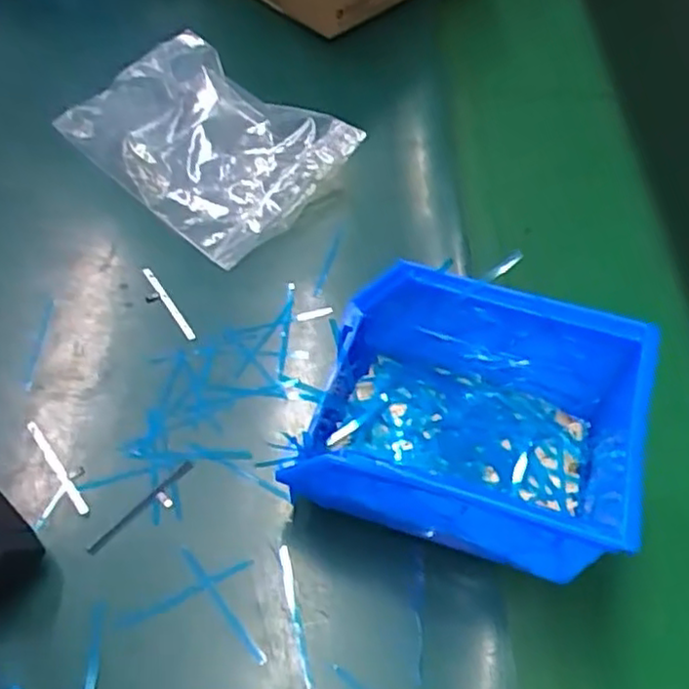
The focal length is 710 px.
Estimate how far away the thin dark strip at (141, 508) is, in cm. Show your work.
Opposite edges: (88, 553), (192, 462)
Actual size ≈ 6.5 cm
Apparent size = √((192 - 88)² + (553 - 462)²) = 138 px
Depth = focal length · actual size / apparent size = 710 · 6.5 / 138 = 33.4 cm
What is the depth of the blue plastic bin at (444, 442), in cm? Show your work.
Opposite edges: (307, 431), (641, 539)
Actual size ≈ 15.8 cm
Apparent size = √((641 - 307)² + (539 - 431)²) = 351 px
Depth = focal length · actual size / apparent size = 710 · 15.8 / 351 = 32.0 cm
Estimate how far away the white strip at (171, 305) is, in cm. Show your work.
Opposite edges: (141, 270), (192, 341)
Actual size ≈ 5.0 cm
Apparent size = √((192 - 141)² + (341 - 270)²) = 87 px
Depth = focal length · actual size / apparent size = 710 · 5.0 / 87 = 40.8 cm
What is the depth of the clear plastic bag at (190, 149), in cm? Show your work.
Opposite edges: (129, 64), (303, 210)
Actual size ≈ 15.1 cm
Apparent size = √((303 - 129)² + (210 - 64)²) = 227 px
Depth = focal length · actual size / apparent size = 710 · 15.1 / 227 = 47.2 cm
